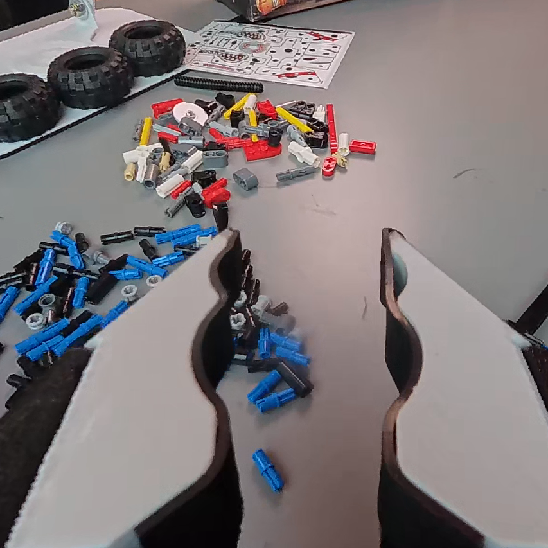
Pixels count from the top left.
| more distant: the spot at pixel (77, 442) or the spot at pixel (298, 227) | spot at pixel (298, 227) |
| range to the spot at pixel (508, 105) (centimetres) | 35.7 |
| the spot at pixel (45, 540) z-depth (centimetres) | 6.5 |
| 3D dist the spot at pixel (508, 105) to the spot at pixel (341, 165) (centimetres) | 14.1 |
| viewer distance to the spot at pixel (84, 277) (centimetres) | 26.0 |
